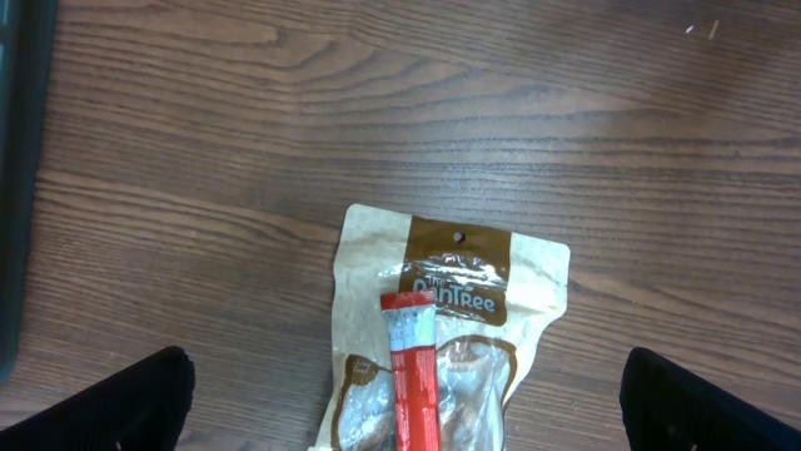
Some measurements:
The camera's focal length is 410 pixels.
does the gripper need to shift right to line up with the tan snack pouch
yes
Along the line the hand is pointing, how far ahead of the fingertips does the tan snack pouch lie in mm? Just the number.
156
